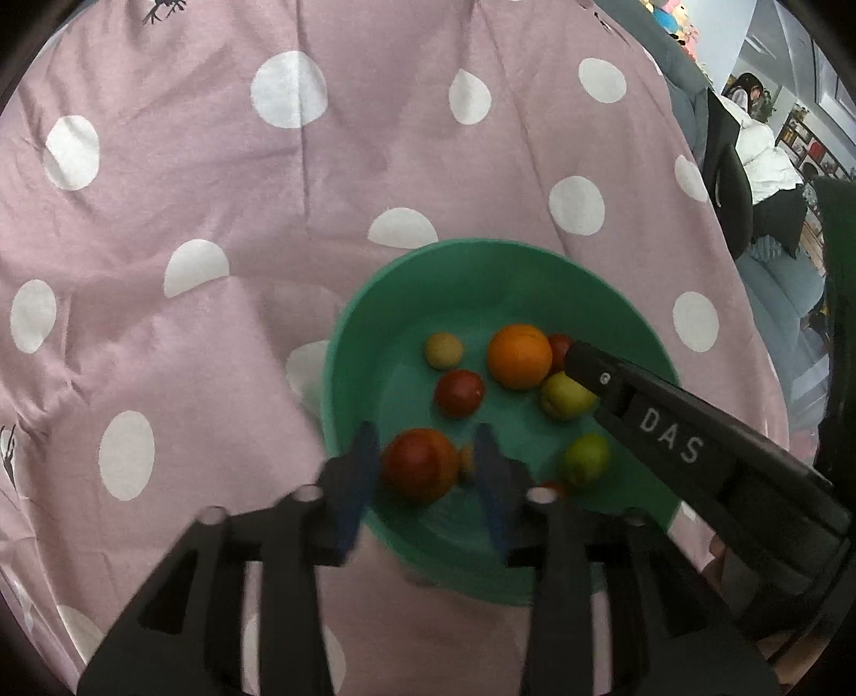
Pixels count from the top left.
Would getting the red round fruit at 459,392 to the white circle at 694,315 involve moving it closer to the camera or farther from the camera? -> farther
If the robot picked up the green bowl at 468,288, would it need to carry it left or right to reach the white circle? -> right
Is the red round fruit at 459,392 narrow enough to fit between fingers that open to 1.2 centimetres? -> no
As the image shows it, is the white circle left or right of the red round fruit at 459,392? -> right
